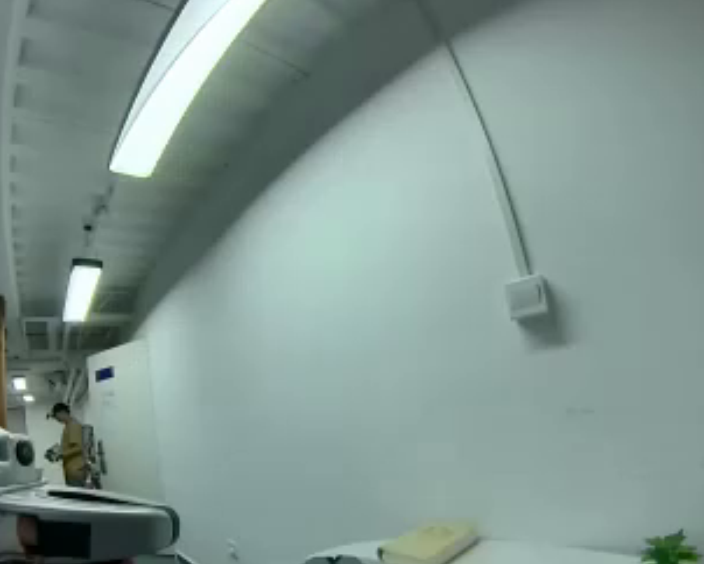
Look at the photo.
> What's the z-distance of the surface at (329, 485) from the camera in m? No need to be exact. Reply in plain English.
As far as I can tell, the surface at (329, 485) is 1.14 metres from the camera.
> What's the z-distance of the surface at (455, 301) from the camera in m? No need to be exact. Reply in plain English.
As far as I can tell, the surface at (455, 301) is 0.93 metres from the camera.
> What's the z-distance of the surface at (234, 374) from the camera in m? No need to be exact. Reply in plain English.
As far as I can tell, the surface at (234, 374) is 1.72 metres from the camera.
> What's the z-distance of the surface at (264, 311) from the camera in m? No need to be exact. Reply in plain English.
As far as I can tell, the surface at (264, 311) is 1.57 metres from the camera.
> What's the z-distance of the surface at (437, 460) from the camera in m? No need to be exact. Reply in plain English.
As far as I can tell, the surface at (437, 460) is 0.87 metres from the camera.
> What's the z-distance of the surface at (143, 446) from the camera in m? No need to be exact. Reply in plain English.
As far as I can tell, the surface at (143, 446) is 2.76 metres from the camera.
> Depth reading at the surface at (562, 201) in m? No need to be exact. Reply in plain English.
The z-distance from the camera to the surface at (562, 201) is 0.78 metres.
